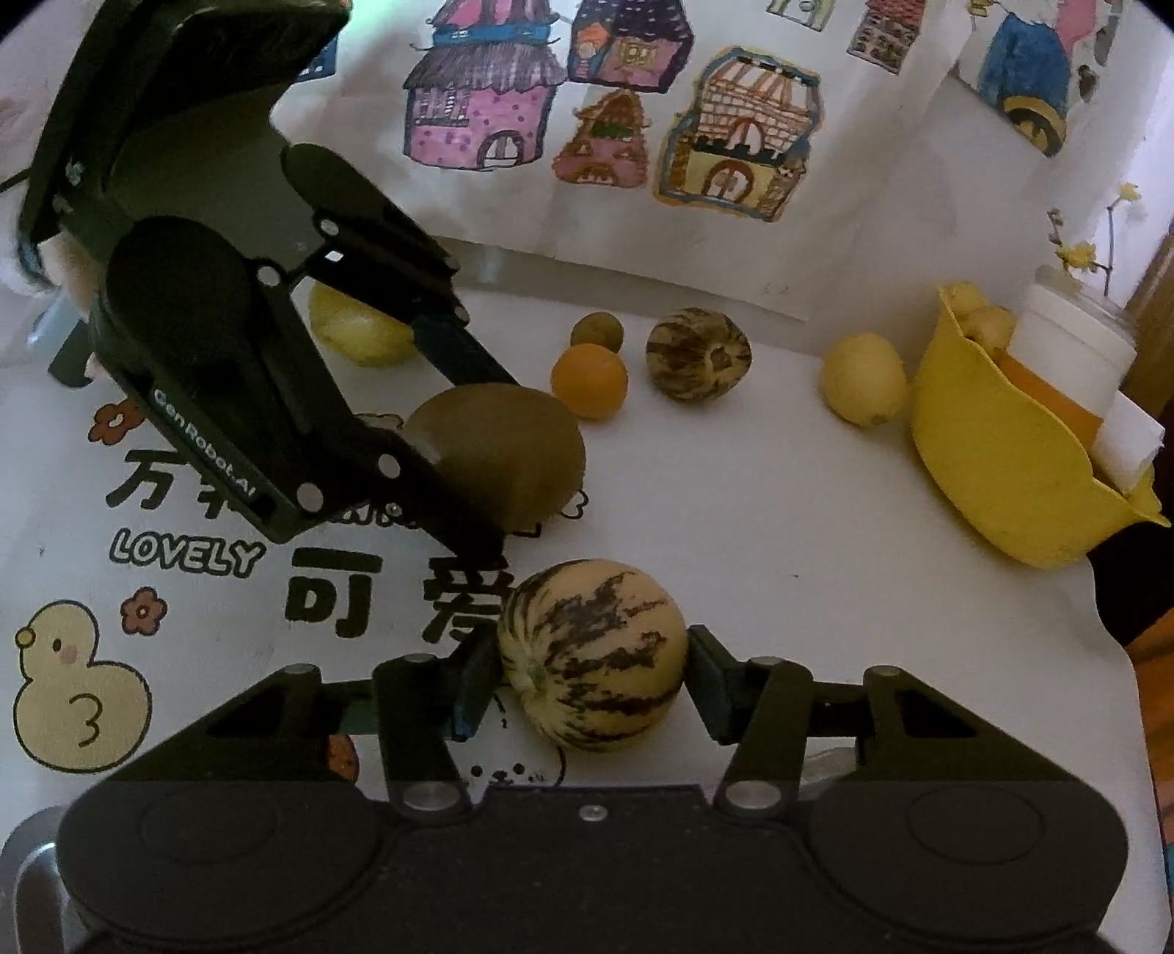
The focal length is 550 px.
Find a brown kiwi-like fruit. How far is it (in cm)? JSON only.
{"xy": [507, 445], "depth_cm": 16.7}
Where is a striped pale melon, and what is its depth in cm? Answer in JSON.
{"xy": [593, 641], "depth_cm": 11.7}
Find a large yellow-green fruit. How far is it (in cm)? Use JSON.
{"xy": [862, 379], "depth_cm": 29.0}
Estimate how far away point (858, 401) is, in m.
0.294
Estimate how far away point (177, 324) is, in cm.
9.0
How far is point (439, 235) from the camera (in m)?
0.265
